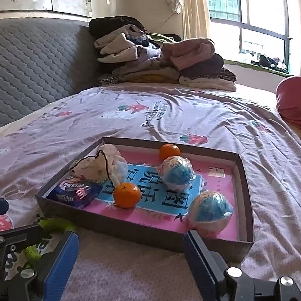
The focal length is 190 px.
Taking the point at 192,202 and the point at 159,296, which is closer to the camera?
the point at 159,296

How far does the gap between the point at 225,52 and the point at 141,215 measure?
3.36 metres

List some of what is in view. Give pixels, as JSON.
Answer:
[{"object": "ring", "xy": [55, 224]}]

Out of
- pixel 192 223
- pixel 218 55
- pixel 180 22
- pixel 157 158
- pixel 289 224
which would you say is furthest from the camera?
pixel 180 22

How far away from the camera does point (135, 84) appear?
3.972 feet

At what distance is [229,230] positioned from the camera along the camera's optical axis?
0.721 ft

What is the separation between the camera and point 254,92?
1215mm

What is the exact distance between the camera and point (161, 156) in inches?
14.91

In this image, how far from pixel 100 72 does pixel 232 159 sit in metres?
1.31

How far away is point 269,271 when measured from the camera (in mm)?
162

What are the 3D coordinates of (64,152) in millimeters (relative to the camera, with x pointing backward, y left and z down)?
(-408, 192, -1)

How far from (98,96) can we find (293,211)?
845 millimetres

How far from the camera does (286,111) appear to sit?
686 millimetres

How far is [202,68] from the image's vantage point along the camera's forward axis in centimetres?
114.4

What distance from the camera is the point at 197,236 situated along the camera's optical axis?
0.10 m

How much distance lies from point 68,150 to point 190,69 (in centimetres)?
101.8

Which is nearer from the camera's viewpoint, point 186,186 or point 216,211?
point 216,211

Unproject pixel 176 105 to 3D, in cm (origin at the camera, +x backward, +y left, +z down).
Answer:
(-71.5, -9.9, -17.1)
